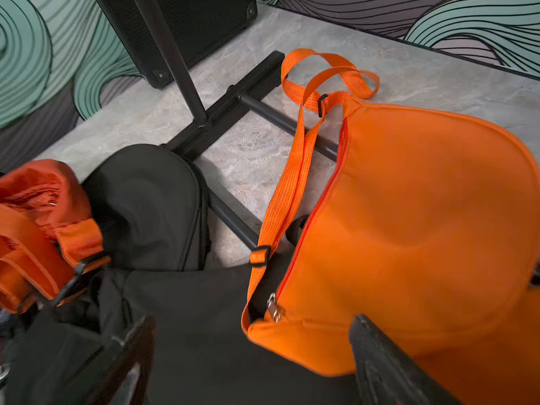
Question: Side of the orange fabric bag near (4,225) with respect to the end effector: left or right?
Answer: Left.

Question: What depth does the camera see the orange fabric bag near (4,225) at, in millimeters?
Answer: Approximately 264 millimeters.

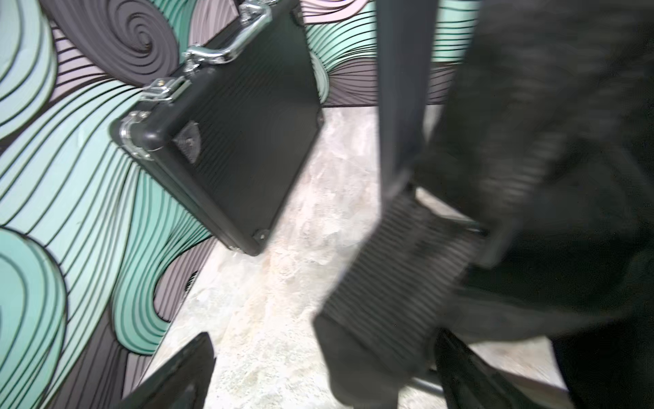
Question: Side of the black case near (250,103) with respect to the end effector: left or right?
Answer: Left.

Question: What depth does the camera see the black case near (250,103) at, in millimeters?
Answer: Approximately 264 millimeters.

